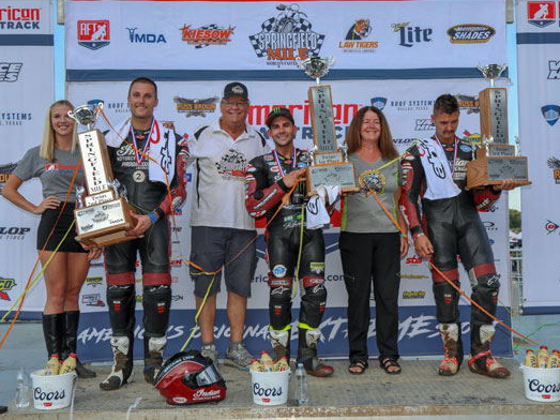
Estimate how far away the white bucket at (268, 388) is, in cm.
317.4
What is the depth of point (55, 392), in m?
3.19
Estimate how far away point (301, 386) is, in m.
3.19
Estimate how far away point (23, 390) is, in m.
3.26
